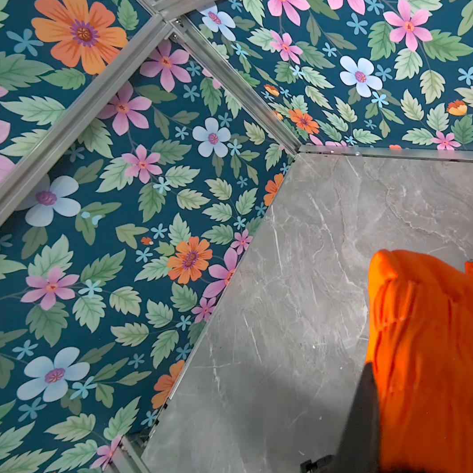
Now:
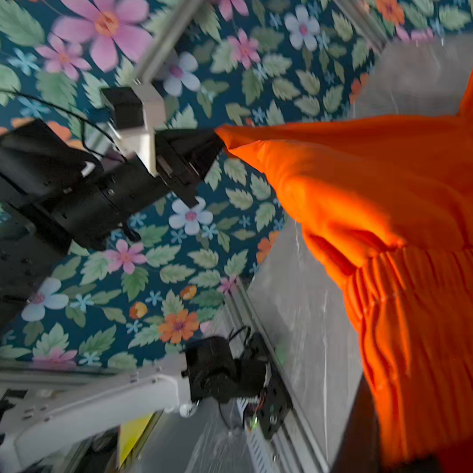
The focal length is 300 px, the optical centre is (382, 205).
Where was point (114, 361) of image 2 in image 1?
out of view
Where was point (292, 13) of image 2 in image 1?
[200, 124]
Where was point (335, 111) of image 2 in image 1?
[249, 213]
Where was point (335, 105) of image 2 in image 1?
[248, 207]
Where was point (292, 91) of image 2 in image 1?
[201, 200]
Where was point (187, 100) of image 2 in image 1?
[59, 228]
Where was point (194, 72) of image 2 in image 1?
[73, 194]
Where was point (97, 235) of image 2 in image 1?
out of view
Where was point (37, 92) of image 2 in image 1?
out of view
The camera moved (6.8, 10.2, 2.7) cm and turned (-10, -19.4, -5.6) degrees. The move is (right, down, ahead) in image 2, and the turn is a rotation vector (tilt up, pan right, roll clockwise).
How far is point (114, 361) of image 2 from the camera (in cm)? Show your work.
Match in image 1: out of view, so can't triangulate
Depth: about 70.2 cm
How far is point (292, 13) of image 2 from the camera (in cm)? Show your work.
Match in image 1: (200, 124)
Lens distortion: small, but non-square pixels can throw off triangulation
Depth: about 71.9 cm
